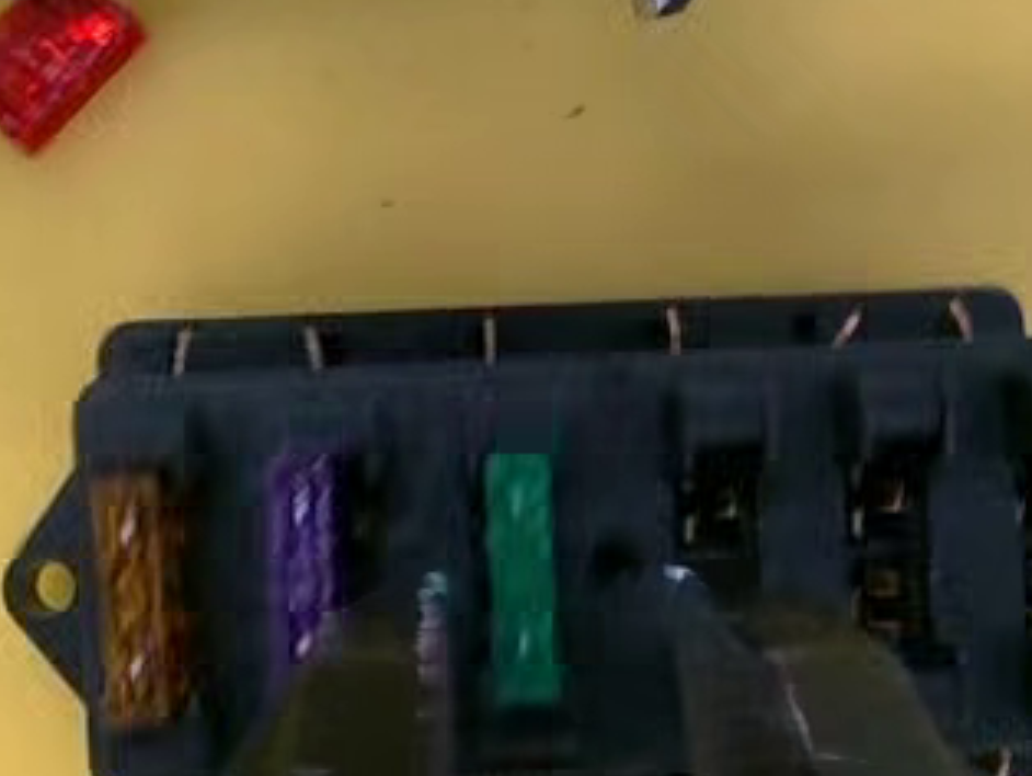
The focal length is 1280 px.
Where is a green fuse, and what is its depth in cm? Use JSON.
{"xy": [520, 580], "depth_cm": 11.3}
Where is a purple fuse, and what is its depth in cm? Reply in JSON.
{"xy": [307, 550], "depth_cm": 11.2}
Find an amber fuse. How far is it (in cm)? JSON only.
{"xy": [142, 593], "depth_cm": 11.2}
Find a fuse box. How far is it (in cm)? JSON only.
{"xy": [596, 573], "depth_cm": 11.7}
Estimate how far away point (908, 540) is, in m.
0.121
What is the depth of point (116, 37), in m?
0.135
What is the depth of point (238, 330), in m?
0.126
